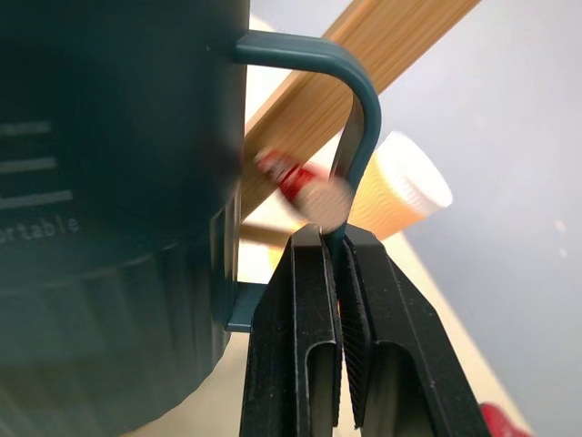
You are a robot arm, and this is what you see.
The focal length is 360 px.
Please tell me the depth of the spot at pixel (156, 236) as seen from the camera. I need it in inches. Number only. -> 2.6
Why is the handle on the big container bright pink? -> The handle isn't pink; it's dark teal, like the container.
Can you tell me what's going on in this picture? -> A black gripper is at the handle of a large dark teal container, with a wooden bar, a blurry red and tan object and an orange and white cup behind it.
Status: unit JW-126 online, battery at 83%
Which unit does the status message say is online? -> JW-126
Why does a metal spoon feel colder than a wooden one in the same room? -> Metal conducts heat away from your hand faster than wood does.
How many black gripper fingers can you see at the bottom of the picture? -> Two
